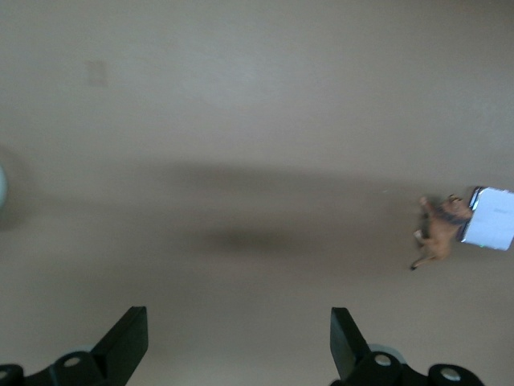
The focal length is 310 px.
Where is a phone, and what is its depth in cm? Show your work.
Pixel: (490, 229)
Opposite edges: (484, 246), (496, 188)
Apparent span = √((496 - 484)² + (246 - 188)²) = 59 px
Real span ≈ 8.8 cm
Distance = focal length · real span / apparent span = 310 · 8.8 / 59 = 46.2 cm
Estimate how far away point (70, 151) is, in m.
0.387
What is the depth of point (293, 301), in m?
0.466
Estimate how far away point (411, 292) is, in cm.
48.0
